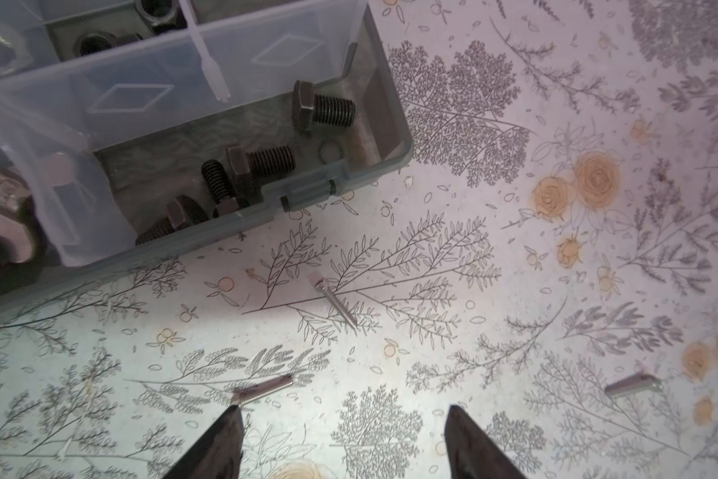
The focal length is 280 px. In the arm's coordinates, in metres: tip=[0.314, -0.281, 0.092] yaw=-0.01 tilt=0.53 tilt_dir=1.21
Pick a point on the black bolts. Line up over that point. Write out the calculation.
Black bolts: pixel (324, 110)
Where the gripper would land: (323, 350)
Error right in the image ≈ -0.001 m
Error up in the image ≈ 0.129 m
Image right, in the arm's axes = (cos(yaw), sin(yaw)) = (cos(-0.01), sin(-0.01)) = (1.000, -0.010)
Image up, in the arm's axes = (-sin(yaw), cos(yaw)) = (0.010, 1.000)
Move = error right · image right + error up · image up = -0.001 · (1.000, -0.010) + 0.129 · (0.010, 1.000) = (0.000, 0.129) m
New position = tip + move = (0.314, -0.281) + (0.000, 0.129) = (0.314, -0.152) m
Length of the move = √(0.000² + 0.129²) = 0.129 m
Lined up before moving (within 0.02 m)? 0.129 ≥ 0.02, so no
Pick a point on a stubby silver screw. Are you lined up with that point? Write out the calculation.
Stubby silver screw: pixel (262, 388)
Where the gripper would land: (323, 350)
Error right in the image ≈ -0.036 m
Error up in the image ≈ -0.018 m
Image right, in the arm's axes = (cos(yaw), sin(yaw)) = (cos(-0.01), sin(-0.01)) = (1.000, -0.010)
Image up, in the arm's axes = (-sin(yaw), cos(yaw)) = (0.010, 1.000)
Move = error right · image right + error up · image up = -0.036 · (1.000, -0.010) + (-0.018) · (0.010, 1.000) = (-0.036, -0.018) m
New position = tip + move = (0.314, -0.281) + (-0.036, -0.018) = (0.278, -0.299) m
Length of the move = √((-0.036)² + (-0.018)²) = 0.040 m
Lined up (within 0.02 m)? 0.040 ≥ 0.02, so no
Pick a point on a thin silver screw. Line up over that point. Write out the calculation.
Thin silver screw: pixel (343, 311)
Where the gripper would land: (323, 350)
Error right in the image ≈ 0.012 m
Error up in the image ≈ 0.022 m
Image right, in the arm's axes = (cos(yaw), sin(yaw)) = (cos(-0.01), sin(-0.01)) = (1.000, -0.010)
Image up, in the arm's axes = (-sin(yaw), cos(yaw)) = (0.010, 1.000)
Move = error right · image right + error up · image up = 0.012 · (1.000, -0.010) + 0.022 · (0.010, 1.000) = (0.012, 0.022) m
New position = tip + move = (0.314, -0.281) + (0.012, 0.022) = (0.326, -0.259) m
Length of the move = √(0.012² + 0.022²) = 0.025 m
Lined up before moving (within 0.02 m)? 0.025 ≥ 0.02, so no
